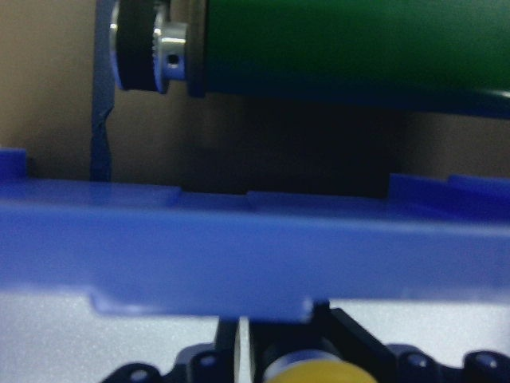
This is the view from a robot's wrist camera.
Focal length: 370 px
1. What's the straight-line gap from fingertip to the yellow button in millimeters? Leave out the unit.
68
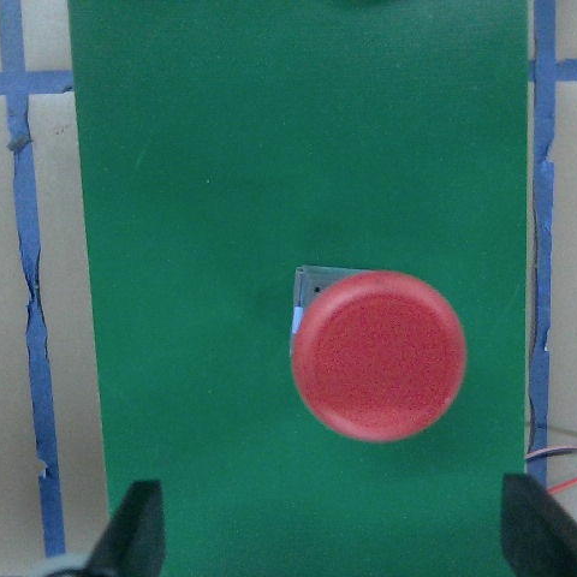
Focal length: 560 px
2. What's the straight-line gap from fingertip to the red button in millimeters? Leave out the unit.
57
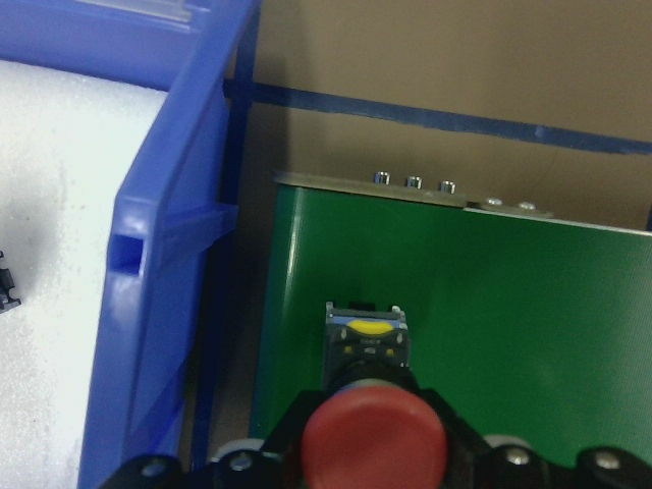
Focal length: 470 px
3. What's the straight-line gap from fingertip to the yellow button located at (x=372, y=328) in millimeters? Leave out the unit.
30
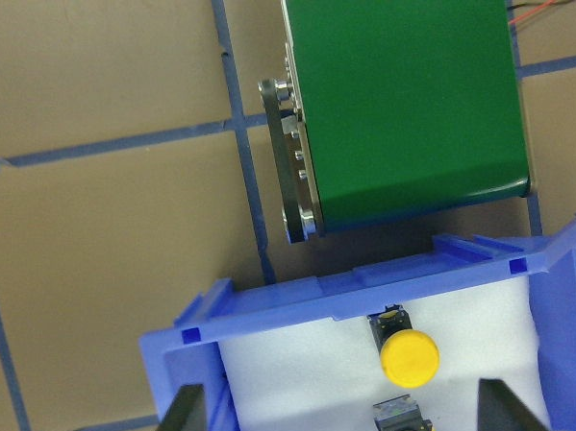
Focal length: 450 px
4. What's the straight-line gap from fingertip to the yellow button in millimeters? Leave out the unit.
180
